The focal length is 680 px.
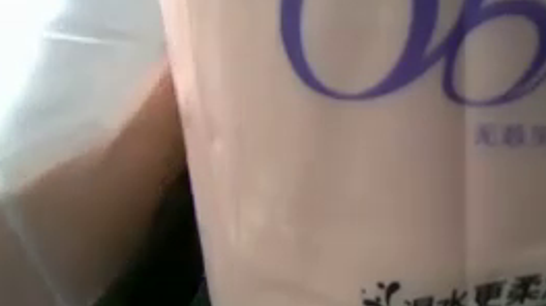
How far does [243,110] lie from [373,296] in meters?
0.022

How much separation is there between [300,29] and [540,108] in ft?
0.072

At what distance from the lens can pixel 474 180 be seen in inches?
2.38

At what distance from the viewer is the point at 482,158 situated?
0.195ft

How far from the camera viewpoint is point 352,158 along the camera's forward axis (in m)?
0.063

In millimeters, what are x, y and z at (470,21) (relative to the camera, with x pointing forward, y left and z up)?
(55, -16, 11)

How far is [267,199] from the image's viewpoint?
0.227ft

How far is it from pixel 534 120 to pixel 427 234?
1.5 centimetres

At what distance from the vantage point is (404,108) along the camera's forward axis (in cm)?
5.9

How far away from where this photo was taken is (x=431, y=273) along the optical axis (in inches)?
2.57

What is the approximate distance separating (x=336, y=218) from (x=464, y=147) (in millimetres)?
15

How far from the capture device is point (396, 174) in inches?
2.44

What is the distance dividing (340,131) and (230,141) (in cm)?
1.2

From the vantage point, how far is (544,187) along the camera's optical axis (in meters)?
0.060

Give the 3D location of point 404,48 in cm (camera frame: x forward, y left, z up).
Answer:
(5.7, -1.1, 0.9)

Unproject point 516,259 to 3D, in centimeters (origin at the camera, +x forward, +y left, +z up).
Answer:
(6.3, -2.3, -1.0)

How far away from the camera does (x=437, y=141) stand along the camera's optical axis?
6.0 cm
